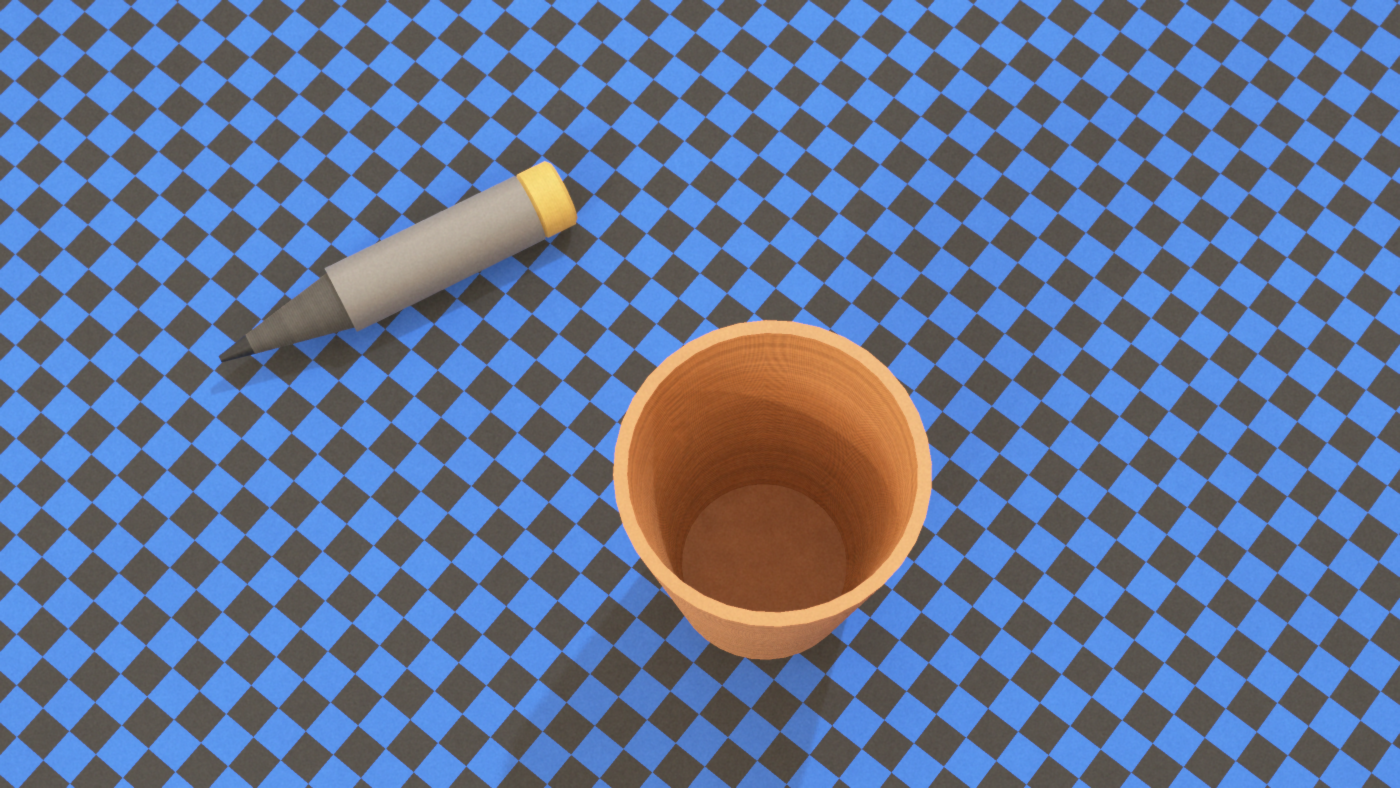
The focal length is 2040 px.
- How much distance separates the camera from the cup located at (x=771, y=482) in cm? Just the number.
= 52.4
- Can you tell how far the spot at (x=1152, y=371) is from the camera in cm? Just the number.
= 53.9
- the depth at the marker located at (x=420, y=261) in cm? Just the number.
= 53.1
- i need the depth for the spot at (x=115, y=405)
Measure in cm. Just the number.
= 53.8
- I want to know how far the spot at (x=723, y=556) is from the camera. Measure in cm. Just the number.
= 52.0
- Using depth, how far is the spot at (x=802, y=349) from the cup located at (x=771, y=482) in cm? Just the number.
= 7.9
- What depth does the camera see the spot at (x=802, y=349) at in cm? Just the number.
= 45.3
